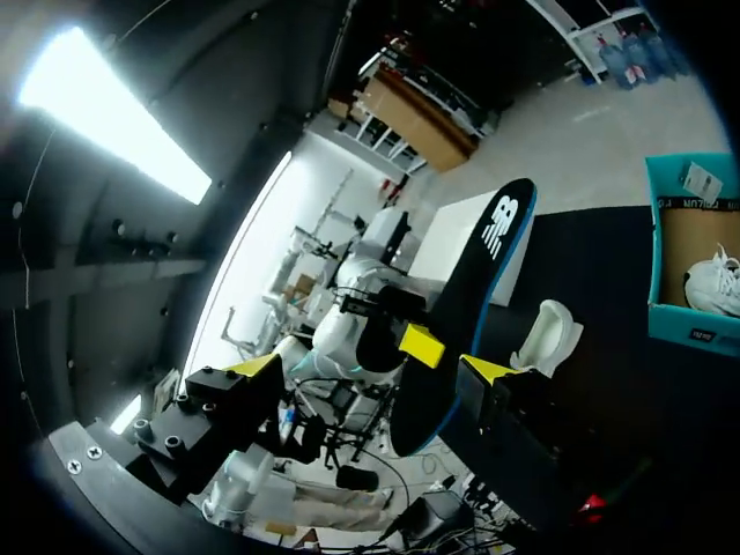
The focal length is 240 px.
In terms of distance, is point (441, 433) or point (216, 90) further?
point (216, 90)

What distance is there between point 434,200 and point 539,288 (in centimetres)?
317.4

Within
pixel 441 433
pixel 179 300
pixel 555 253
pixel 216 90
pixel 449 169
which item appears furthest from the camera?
pixel 179 300

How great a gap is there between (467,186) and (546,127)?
1.271 meters

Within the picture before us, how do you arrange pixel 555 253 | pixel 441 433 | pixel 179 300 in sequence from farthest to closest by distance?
pixel 179 300 > pixel 441 433 > pixel 555 253

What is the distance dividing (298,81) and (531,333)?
16.418ft

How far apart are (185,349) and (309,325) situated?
311.7 cm

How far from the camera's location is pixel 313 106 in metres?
4.239

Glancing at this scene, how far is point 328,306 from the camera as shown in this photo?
12.959ft

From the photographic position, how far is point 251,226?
14.548 feet

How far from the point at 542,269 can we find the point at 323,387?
2.250 m

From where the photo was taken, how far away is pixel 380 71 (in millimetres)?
2480

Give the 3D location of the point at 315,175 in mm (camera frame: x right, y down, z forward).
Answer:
(-1161, -1991, 4636)

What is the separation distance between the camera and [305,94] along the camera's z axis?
3794mm

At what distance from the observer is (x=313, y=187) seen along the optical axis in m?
4.651

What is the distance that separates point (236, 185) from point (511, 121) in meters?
4.946

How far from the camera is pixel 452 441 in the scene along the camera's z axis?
50.0 centimetres

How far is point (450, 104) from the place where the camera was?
2.683 metres

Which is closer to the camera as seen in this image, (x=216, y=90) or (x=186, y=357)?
(x=216, y=90)

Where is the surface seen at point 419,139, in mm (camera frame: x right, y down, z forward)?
(708, -2006, 3252)

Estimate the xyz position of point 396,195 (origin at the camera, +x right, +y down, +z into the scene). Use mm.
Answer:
(501, -1606, 4942)

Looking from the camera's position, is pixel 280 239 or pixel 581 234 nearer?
pixel 581 234

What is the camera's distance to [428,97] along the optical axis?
2.720m
